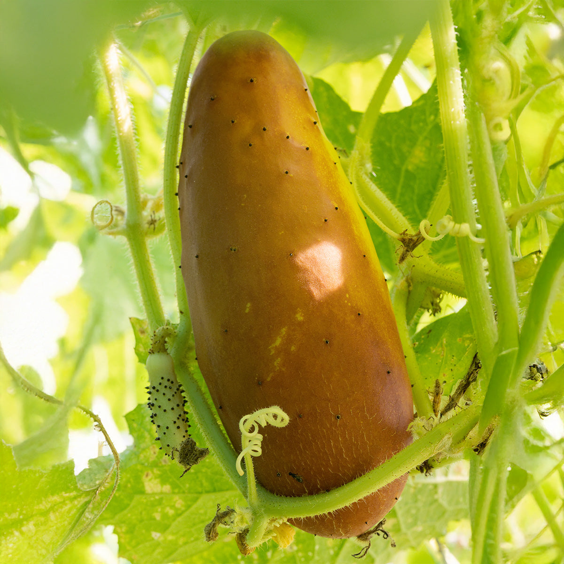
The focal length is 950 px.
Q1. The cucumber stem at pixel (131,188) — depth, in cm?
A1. 34.7cm

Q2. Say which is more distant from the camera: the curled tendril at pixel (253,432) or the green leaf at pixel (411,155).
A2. The green leaf

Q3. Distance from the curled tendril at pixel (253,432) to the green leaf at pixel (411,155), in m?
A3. 0.149m

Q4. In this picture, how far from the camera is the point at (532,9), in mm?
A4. 313mm

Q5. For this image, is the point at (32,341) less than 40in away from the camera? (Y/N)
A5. Y

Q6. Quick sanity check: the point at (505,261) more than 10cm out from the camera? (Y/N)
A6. Y

